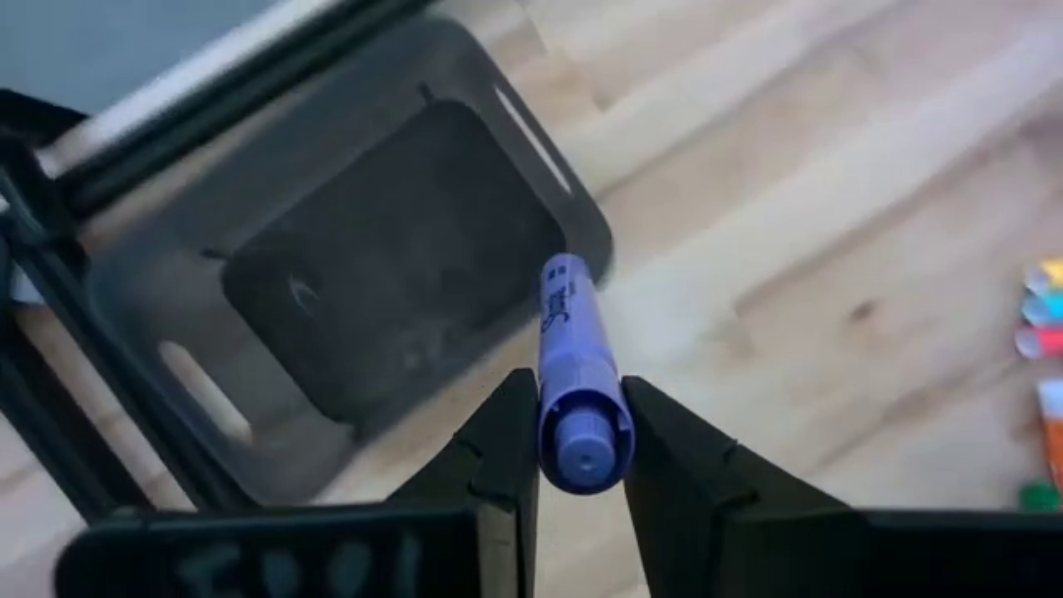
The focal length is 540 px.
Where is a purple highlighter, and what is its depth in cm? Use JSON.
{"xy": [585, 416], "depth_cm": 8.8}
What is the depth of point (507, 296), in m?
0.310
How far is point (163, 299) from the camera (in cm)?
30.2
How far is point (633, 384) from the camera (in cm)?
10.1
